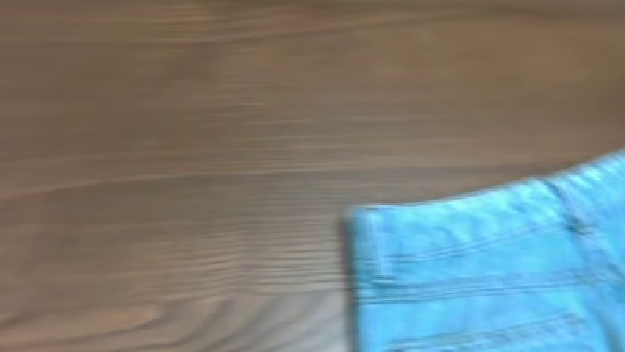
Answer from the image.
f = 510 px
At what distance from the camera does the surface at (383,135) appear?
395 mm
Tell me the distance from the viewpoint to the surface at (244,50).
424 mm
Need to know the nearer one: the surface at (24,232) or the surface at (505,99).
the surface at (24,232)
